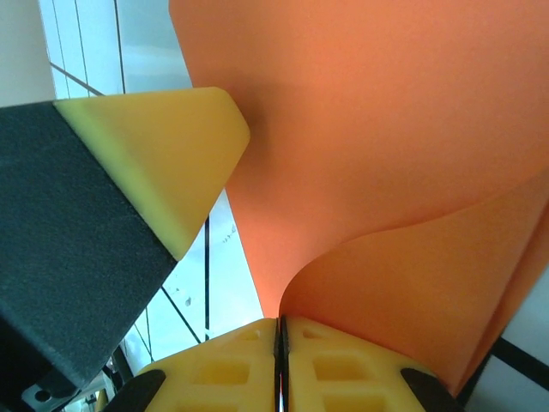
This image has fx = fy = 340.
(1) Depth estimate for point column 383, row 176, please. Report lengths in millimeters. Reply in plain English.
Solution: Judging by eye, point column 383, row 176 is 65 mm from the camera.
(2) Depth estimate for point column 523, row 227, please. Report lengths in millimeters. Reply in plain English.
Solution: Judging by eye, point column 523, row 227 is 48 mm from the camera.
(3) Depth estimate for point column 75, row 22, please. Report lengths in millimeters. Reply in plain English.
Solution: Judging by eye, point column 75, row 22 is 255 mm from the camera.
